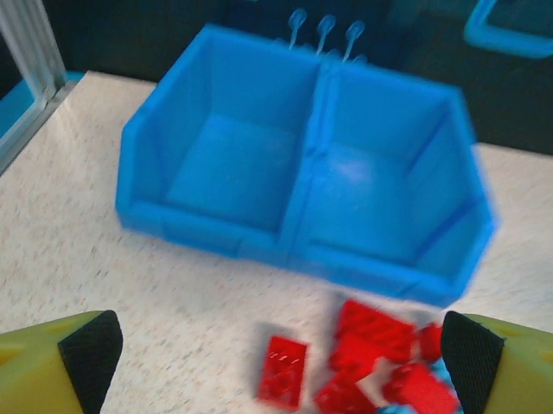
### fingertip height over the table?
about 20.2 cm

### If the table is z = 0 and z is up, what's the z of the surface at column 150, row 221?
about 4.9 cm

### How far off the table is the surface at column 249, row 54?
about 9.6 cm

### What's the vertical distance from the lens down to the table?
about 29.5 cm

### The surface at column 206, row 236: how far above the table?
about 4.4 cm

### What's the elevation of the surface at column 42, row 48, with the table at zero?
about 3.0 cm

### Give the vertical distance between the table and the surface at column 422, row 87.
about 10.8 cm

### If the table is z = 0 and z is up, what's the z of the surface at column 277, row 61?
about 9.7 cm

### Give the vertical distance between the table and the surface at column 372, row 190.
about 0.0 cm

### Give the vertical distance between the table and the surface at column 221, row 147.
about 0.0 cm

